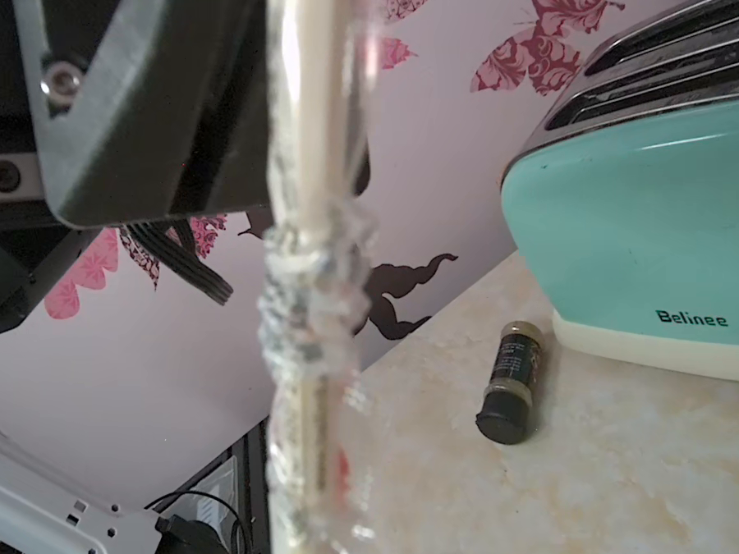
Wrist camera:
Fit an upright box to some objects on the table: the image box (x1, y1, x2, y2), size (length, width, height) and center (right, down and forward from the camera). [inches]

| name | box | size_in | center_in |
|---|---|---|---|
| black spice bottle | [476, 321, 544, 444] | [4.3, 1.2, 1.5] | [5.3, 3.6, 20.1] |

